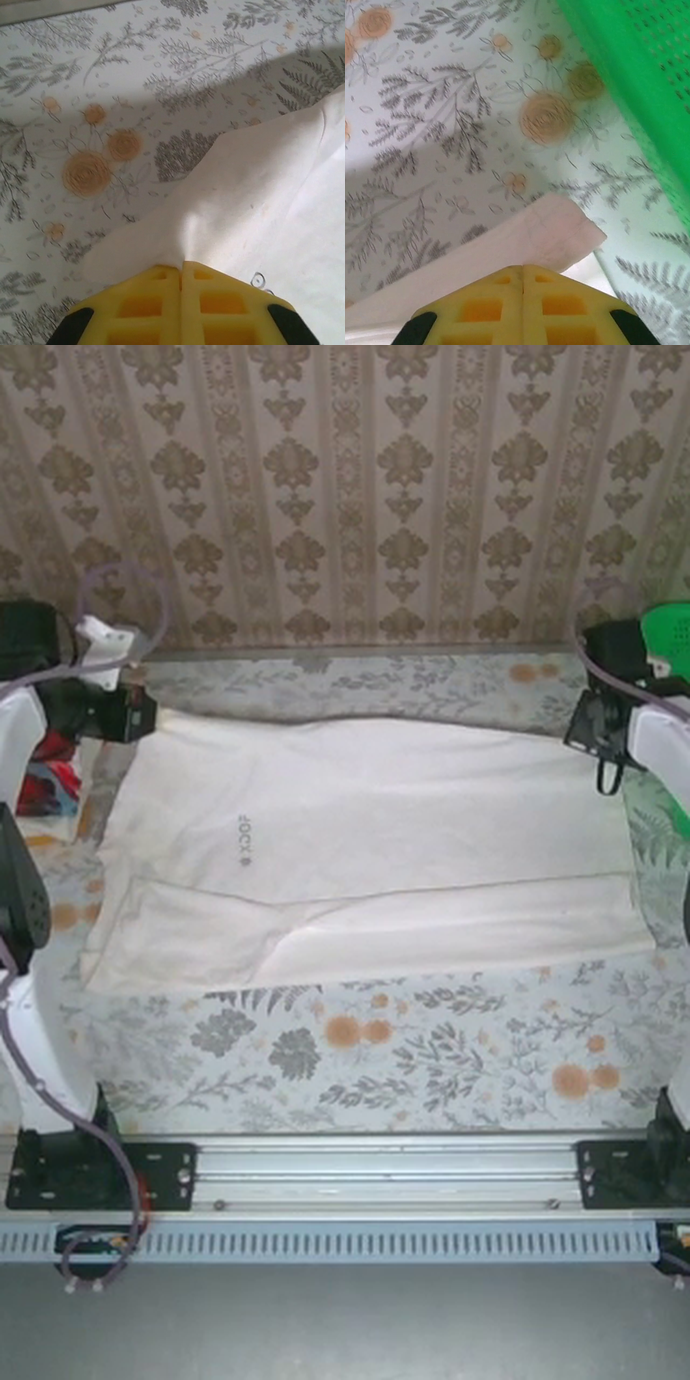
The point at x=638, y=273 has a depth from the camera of 18.4 cm.
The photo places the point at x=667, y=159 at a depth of 10.1 cm.
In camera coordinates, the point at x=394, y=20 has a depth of 22.4 cm.
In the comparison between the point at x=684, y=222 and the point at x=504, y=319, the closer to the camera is the point at x=504, y=319.
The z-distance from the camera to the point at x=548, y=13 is 21.6 cm.
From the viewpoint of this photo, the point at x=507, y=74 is 21.1 cm away.
